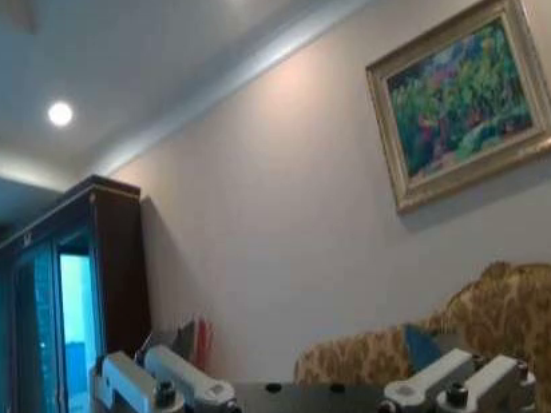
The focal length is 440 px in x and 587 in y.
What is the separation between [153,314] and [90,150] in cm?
125.6

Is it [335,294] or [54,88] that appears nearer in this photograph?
[335,294]

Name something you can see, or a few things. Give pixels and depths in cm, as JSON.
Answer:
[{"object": "painting", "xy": [463, 96], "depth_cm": 215.9}]

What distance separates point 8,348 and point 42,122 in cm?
136.3

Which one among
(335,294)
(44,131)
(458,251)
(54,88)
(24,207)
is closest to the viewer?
(458,251)

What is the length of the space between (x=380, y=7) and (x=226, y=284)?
1.554 metres

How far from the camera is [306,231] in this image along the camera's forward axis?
251.5cm

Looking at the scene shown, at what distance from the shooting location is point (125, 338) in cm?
277.2

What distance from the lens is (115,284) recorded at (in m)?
2.856

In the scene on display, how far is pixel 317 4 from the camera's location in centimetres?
265.3

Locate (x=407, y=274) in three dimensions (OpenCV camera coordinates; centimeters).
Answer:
(66.3, 25.7, 220.3)

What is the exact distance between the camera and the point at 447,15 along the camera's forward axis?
226.7 cm

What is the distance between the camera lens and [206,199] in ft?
9.648

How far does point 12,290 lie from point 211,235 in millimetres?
1829

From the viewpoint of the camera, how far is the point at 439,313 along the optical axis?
2096 mm

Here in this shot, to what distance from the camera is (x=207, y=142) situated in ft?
9.841

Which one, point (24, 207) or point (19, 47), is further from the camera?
point (24, 207)

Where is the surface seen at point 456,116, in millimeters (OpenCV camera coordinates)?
(904, -337, 2165)
